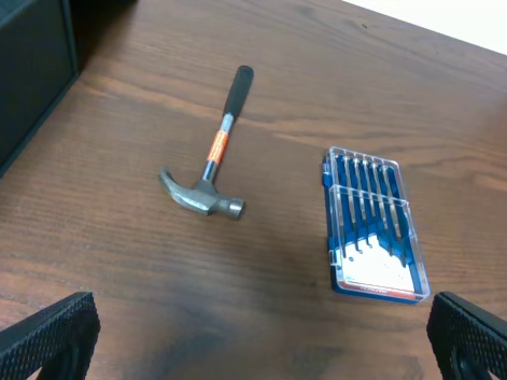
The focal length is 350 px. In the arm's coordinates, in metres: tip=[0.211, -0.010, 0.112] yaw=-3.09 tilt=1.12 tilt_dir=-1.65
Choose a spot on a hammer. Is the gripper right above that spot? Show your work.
Hammer: at (200, 198)
Spot straight below the gripper: below the picture
Error right in the picture ~ -0.015 m
Error up in the picture ~ 0.120 m
Picture right, in the arm's axes = (cos(yaw), sin(yaw)) = (cos(-3.09), sin(-3.09)) = (-0.999, -0.052)
Picture up, in the arm's axes = (-sin(yaw), cos(yaw)) = (0.052, -0.999)
Move = error right * picture right + error up * picture up = -0.015 * (-0.999, -0.052) + 0.120 * (0.052, -0.999) = (0.021, -0.119) m
Goal = tip + move = (0.211, -0.010) + (0.021, -0.119) = (0.232, -0.129) m
Length of the move = sqrt(0.021**2 + (-0.119)**2) = 0.121 m
Lined up (within 0.02 m)? 0.121 >= 0.02, so no
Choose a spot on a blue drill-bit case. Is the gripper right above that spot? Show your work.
Blue drill-bit case: at (375, 251)
Spot straight below the gripper: below the picture
Error right in the picture ~ 0.121 m
Error up in the picture ~ 0.102 m
Picture right, in the arm's axes = (cos(yaw), sin(yaw)) = (cos(-3.09), sin(-3.09)) = (-0.999, -0.052)
Picture up, in the arm's axes = (-sin(yaw), cos(yaw)) = (0.052, -0.999)
Move = error right * picture right + error up * picture up = 0.121 * (-0.999, -0.052) + 0.102 * (0.052, -0.999) = (-0.116, -0.108) m
Goal = tip + move = (0.211, -0.010) + (-0.116, -0.108) = (0.095, -0.118) m
Length of the move = sqrt((-0.116)**2 + (-0.108)**2) = 0.158 m
Lined up (within 0.02 m)? 0.158 >= 0.02, so no
